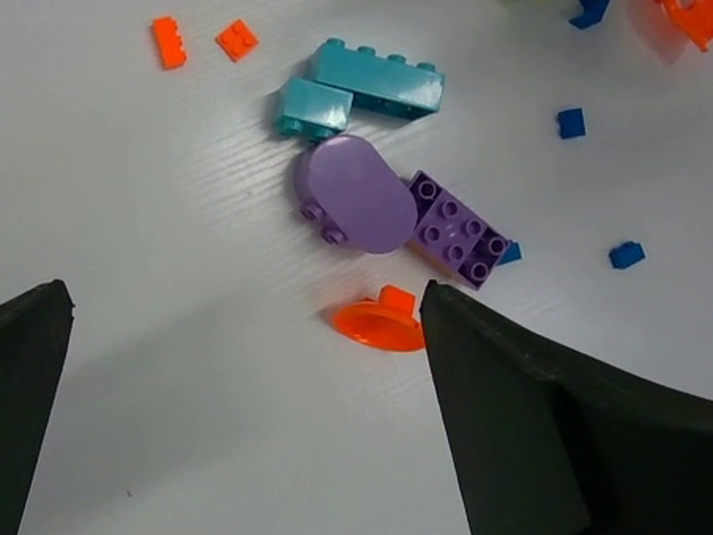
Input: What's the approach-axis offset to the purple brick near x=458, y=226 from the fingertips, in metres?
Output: It's 0.119 metres.
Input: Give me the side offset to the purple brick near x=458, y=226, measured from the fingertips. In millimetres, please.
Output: From here, 104 millimetres right.
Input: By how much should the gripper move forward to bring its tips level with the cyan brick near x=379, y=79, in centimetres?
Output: About 16.1 centimetres, forward only.
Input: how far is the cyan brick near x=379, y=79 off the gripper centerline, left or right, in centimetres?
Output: Best guess: 6.0 centimetres right.
